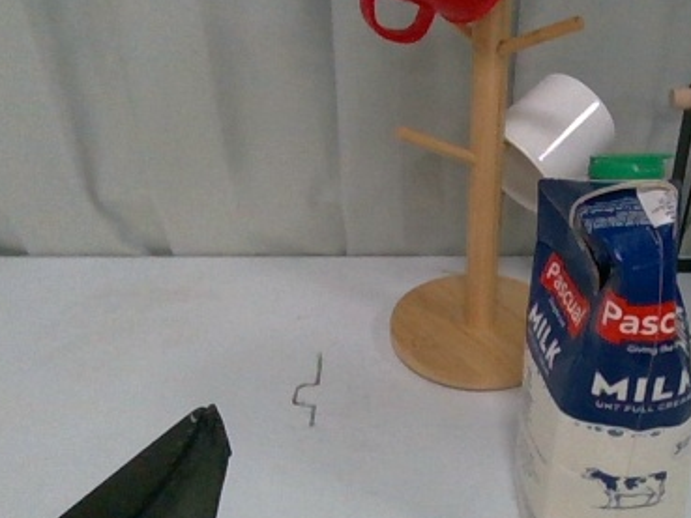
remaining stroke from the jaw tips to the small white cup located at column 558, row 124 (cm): 37
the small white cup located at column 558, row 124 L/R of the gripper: right
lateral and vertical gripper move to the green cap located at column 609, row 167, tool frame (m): right: 0.06, down: 0.05
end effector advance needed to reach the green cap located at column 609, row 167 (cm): 20
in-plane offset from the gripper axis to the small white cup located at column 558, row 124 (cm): right: 6, down: 9
